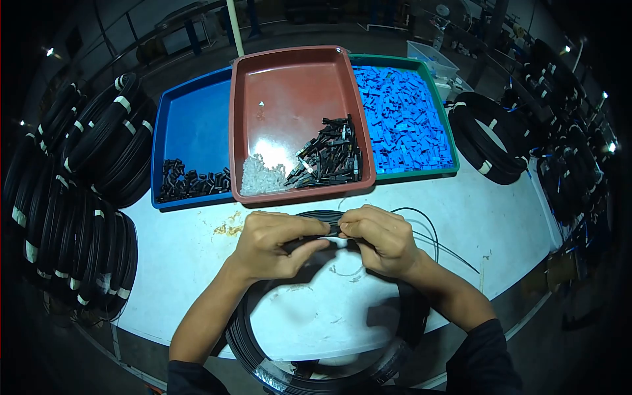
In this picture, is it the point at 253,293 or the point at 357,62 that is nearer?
the point at 253,293

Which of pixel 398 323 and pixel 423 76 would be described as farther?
pixel 423 76

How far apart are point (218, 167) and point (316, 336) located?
377 millimetres

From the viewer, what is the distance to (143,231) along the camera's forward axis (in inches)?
14.18

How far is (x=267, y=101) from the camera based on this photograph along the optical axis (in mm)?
412

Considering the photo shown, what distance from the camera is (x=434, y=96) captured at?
397mm

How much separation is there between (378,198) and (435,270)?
0.190 meters

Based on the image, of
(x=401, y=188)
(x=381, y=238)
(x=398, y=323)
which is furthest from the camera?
(x=401, y=188)

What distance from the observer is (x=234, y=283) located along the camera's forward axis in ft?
0.739

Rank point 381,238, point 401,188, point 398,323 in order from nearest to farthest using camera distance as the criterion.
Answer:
point 381,238
point 398,323
point 401,188

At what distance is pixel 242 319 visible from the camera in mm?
259

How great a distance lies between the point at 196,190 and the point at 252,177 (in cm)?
13.4

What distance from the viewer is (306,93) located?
1.364 feet

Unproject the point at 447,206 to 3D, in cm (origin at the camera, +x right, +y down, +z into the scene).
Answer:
(28.6, 1.5, 36.9)

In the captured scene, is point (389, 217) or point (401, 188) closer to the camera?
point (389, 217)

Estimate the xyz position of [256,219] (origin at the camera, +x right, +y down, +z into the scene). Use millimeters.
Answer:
(-62, 22, 212)

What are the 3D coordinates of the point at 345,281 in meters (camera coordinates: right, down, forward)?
(0.053, 0.136, 0.317)

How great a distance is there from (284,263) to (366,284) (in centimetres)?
16.7

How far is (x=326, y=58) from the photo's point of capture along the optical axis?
16.02 inches

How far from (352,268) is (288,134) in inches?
11.44

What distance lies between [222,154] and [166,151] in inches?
6.81

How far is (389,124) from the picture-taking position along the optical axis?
1.313 feet

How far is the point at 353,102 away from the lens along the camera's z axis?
0.379 meters
